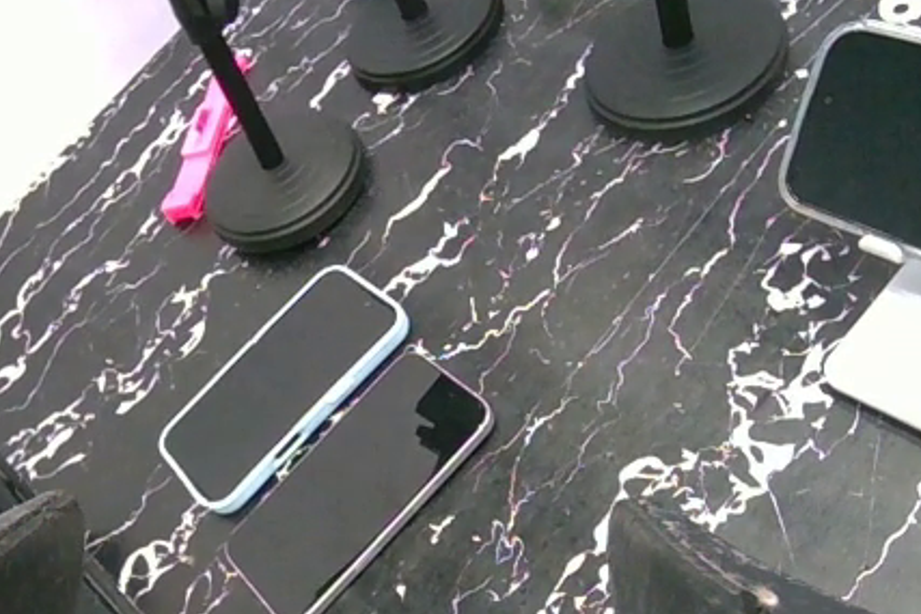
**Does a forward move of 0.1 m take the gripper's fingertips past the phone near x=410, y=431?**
No

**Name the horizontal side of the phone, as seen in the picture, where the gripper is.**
left

